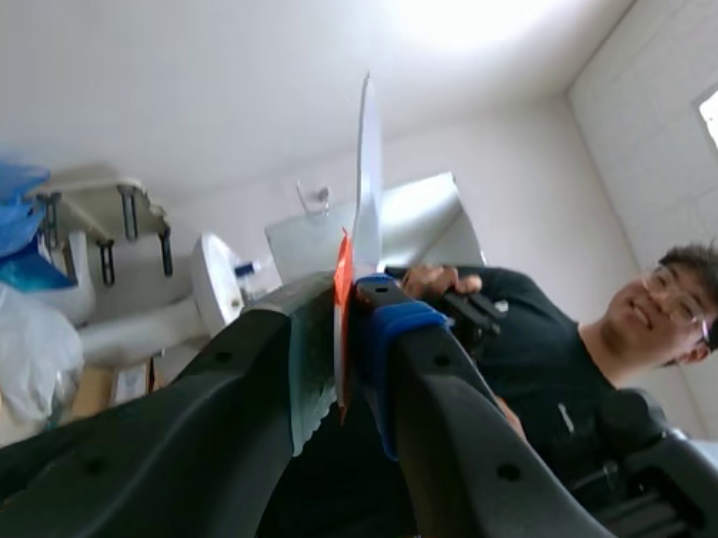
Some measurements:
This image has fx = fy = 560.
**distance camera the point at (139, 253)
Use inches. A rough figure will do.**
~100 in.

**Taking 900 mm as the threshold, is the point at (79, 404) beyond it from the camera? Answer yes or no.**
Yes.

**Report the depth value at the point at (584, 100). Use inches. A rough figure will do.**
~100 in.

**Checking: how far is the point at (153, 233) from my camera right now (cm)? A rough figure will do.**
~235 cm.

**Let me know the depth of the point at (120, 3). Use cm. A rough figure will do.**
~134 cm.

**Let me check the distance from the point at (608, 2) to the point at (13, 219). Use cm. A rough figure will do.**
~213 cm.

